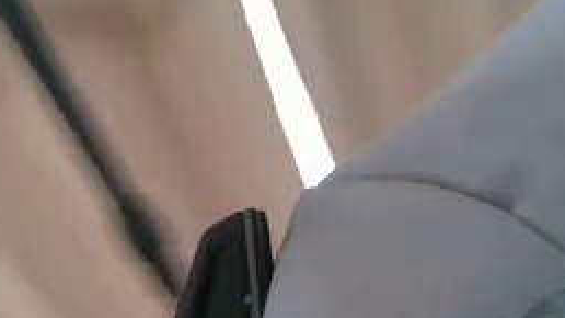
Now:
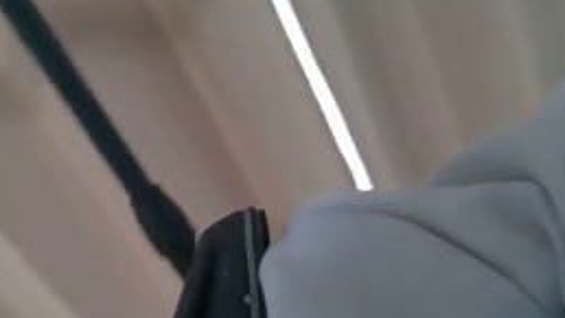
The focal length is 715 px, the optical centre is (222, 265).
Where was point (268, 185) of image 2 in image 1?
[240, 180]
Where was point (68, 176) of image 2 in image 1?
[41, 163]
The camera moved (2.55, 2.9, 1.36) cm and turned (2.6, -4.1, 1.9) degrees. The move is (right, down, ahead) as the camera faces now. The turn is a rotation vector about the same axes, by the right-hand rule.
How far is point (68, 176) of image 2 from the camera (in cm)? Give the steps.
In image 1: (41, 163)
Lens distortion: small
Without the rotation = (41, 163) rotated by (-2.6, 4.1, -1.9) degrees = (93, 202)
Shift in y = 202 - 176 = 26 px
Pixels from centre = 202 - 265 = -63 px
Depth = (focal length × move down - pixels from centre × move ahead) / shift = (715 × 2.9 - (-63) × 1.36) / 26 = (2073.5 - (-85.68)) / 26 = 2159.18 / 26 = 83.0 cm
